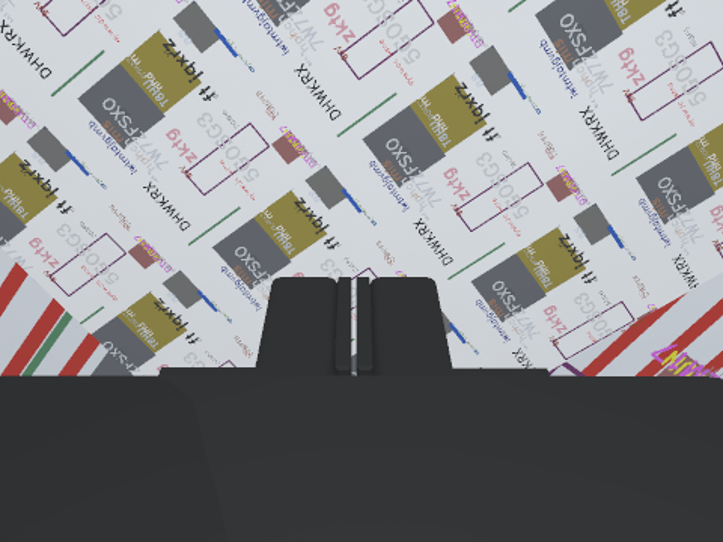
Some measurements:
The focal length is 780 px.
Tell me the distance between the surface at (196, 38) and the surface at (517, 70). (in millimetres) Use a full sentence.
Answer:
A string stretched from the surface at (196, 38) to the surface at (517, 70) would measure 98 mm.
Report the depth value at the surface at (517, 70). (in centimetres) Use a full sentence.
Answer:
The surface at (517, 70) sits 23.9 cm from the camera.
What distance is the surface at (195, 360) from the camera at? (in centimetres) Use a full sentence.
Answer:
From the viewpoint of this photo, the surface at (195, 360) is 28.6 cm away.
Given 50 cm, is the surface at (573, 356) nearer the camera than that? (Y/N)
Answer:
Y
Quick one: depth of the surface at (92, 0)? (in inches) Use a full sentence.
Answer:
Measured from the camera, the surface at (92, 0) is 9.0 in away.
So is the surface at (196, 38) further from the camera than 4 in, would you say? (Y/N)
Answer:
Y
